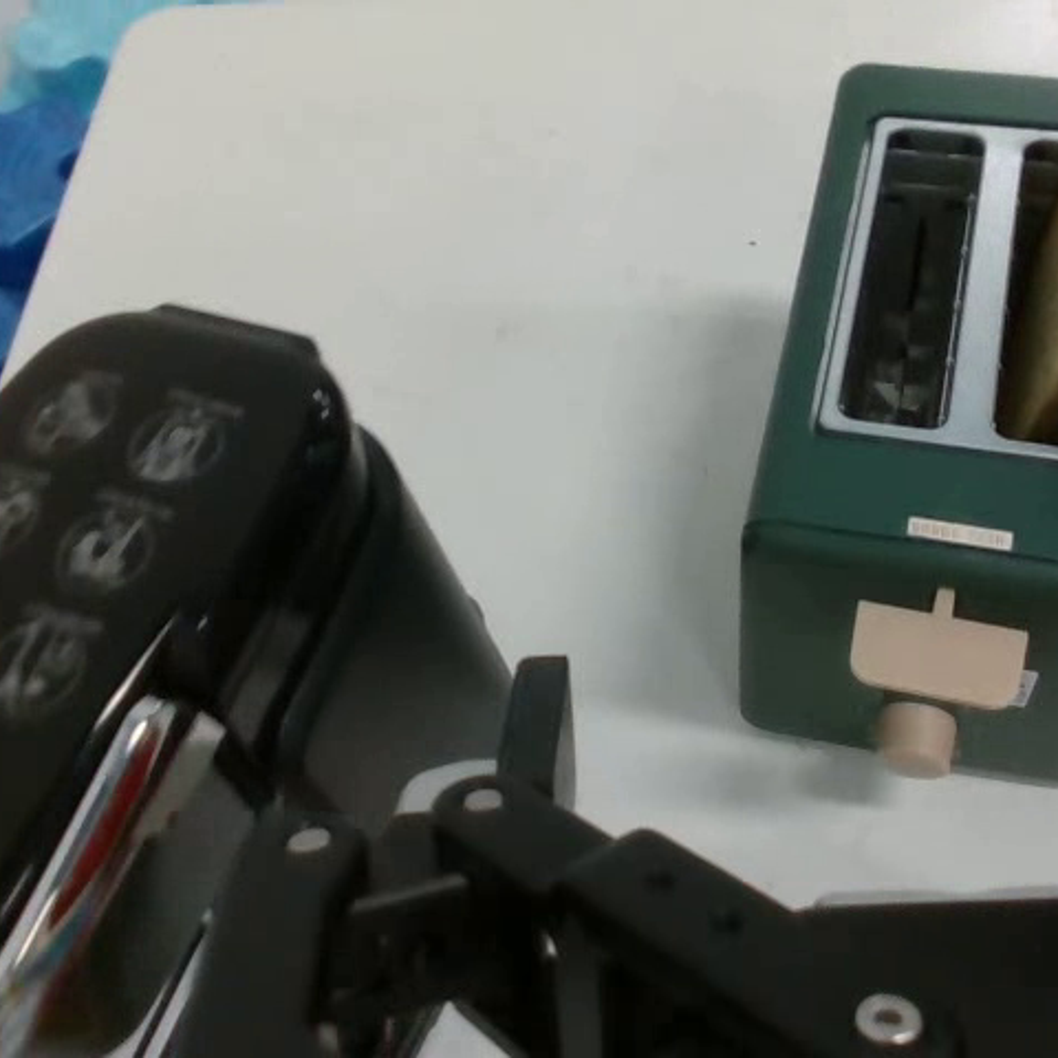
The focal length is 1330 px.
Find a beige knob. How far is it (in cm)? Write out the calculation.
Location: (913, 728)
Edges: (878, 739), (955, 739)
Apparent size = 955 − 878 = 77 px
Actual size ≈ 2.6 cm
Distance from the camera = focal length × actual size / apparent size = 1330 × 2.6 / 77 = 44.9 cm
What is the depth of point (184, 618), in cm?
30.6
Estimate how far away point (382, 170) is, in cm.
73.2
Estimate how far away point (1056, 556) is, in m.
0.383
